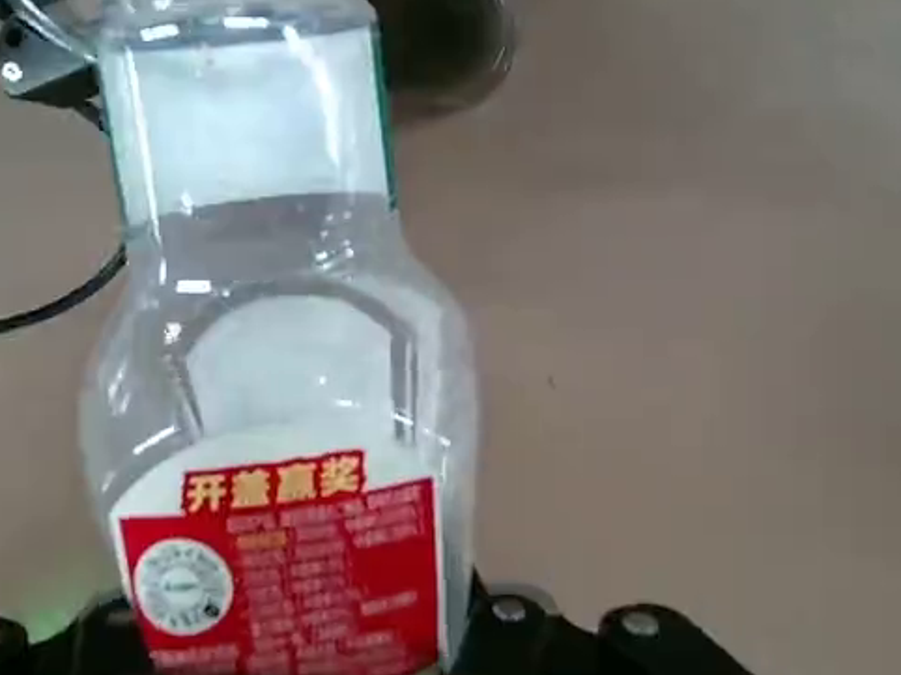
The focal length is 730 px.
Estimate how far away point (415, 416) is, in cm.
9.2
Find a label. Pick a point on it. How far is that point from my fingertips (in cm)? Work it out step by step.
Where the fingertips would meet: pixel (331, 537), depth ~ 15.6 cm
Label: pixel (286, 584), depth ~ 9.0 cm
Forward = object depth - fingertip depth = 9.0 - 15.6 = -6.6 cm
Right of the fingertips ~ -0.2 cm
Down from the fingertips ~ -1.7 cm
Distance = sqrt(forward**2 + right**2 + down**2) = sqrt((-6.6)**2 + (-0.2)**2 + (-1.7)**2) = 6.8 cm
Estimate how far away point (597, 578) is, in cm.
54.3
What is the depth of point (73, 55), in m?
0.216
